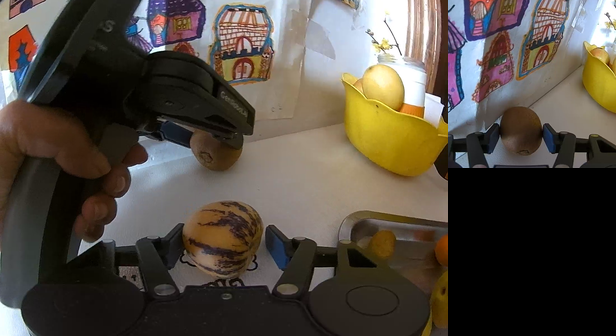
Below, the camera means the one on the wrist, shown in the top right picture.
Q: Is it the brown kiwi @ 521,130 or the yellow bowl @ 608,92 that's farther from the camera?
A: The yellow bowl
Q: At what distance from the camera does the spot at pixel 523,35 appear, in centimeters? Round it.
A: 12 cm
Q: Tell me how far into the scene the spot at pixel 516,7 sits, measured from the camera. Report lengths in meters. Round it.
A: 0.09 m
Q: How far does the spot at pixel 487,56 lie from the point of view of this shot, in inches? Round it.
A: 4 in
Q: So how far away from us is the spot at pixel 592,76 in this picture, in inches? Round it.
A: 11 in
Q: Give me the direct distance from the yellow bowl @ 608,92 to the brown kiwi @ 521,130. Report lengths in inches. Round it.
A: 8 in
